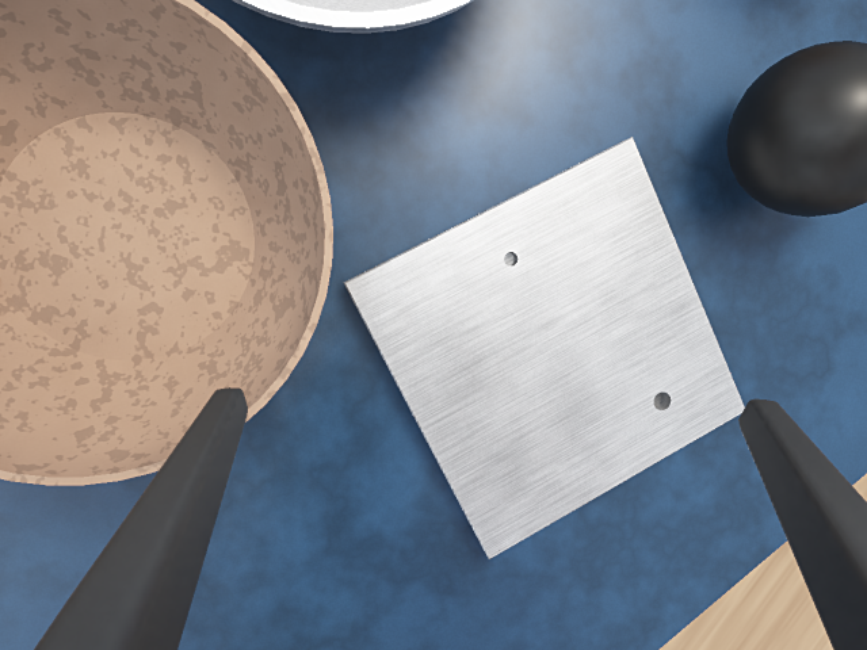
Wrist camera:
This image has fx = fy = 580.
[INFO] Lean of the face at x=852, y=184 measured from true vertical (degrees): 41
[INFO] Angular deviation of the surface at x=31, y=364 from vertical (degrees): 39
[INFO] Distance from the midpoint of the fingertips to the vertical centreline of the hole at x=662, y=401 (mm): 94
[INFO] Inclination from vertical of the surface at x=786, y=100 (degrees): 27
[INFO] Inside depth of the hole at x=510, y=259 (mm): 4
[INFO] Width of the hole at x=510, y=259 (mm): 5
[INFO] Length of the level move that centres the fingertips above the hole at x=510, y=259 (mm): 43
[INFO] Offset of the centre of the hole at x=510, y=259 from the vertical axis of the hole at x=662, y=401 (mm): 81
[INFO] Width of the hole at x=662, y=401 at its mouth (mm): 7
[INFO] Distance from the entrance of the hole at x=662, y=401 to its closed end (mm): 6
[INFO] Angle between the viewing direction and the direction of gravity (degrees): 11
